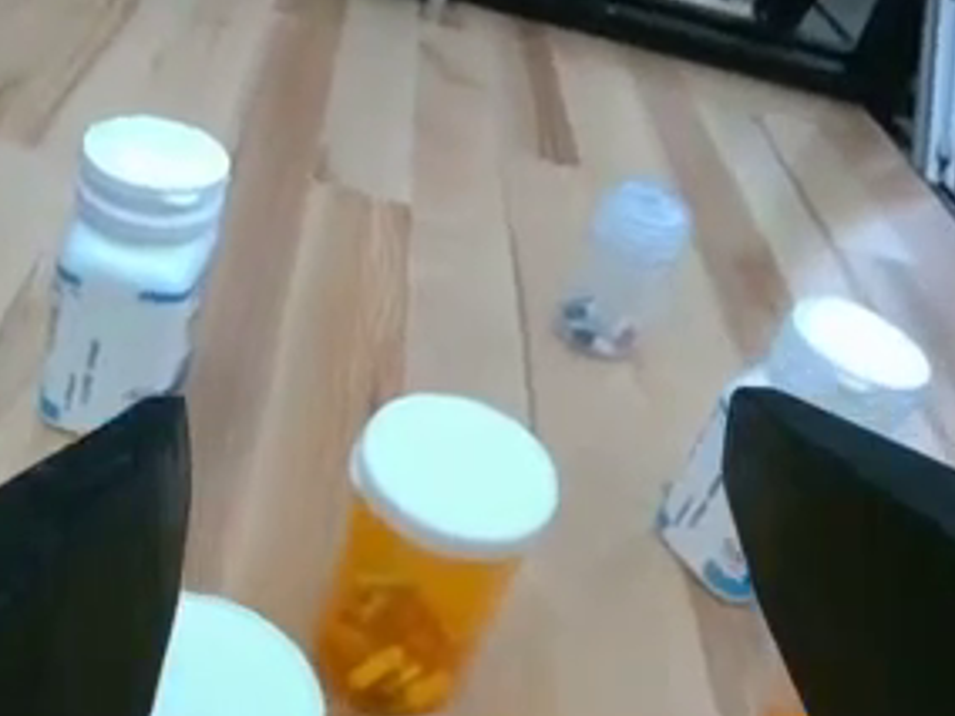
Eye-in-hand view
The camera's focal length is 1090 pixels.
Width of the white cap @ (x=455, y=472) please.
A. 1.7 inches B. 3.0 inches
A
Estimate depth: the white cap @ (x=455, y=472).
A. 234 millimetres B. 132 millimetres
A
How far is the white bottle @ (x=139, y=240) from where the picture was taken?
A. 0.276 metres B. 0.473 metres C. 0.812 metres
A
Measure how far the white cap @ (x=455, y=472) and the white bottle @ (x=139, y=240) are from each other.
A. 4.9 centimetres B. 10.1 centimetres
B
